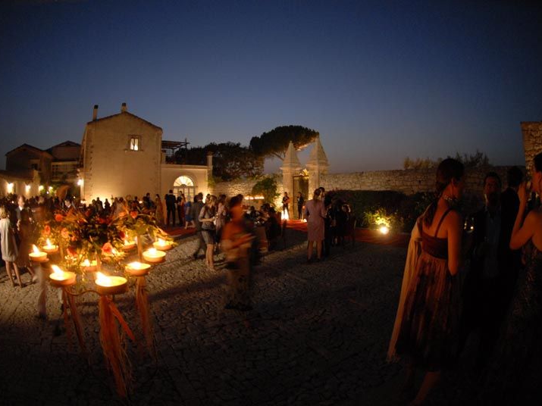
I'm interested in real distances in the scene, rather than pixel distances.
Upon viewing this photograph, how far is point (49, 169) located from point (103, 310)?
48.8 meters

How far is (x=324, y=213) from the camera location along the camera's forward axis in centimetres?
849

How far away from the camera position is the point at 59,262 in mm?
4516

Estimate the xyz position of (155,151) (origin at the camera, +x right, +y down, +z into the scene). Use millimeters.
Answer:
(-9131, -4049, 26505)

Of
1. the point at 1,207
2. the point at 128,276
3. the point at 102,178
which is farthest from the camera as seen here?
the point at 102,178

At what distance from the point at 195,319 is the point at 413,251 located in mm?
3482

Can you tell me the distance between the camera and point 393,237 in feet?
41.2

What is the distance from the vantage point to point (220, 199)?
31.4 feet

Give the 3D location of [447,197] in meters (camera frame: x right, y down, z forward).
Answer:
(1.43, -0.05, 2.80)

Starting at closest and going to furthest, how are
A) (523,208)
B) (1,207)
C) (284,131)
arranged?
1. (523,208)
2. (1,207)
3. (284,131)

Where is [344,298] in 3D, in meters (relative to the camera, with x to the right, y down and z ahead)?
(1.29, 1.67, 6.01)

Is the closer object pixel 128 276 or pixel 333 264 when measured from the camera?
pixel 128 276

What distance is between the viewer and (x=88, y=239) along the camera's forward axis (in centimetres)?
372

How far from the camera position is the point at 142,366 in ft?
12.4

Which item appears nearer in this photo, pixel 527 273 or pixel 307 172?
pixel 527 273

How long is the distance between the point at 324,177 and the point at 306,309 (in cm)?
1380

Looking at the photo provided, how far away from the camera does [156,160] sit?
86.6ft

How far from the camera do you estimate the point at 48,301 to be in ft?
20.5

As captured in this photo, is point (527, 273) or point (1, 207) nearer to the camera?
point (527, 273)

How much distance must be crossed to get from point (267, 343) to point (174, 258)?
628cm

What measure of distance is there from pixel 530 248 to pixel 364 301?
10.8 ft

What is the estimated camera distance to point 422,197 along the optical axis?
530 inches

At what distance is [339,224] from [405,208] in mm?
4625
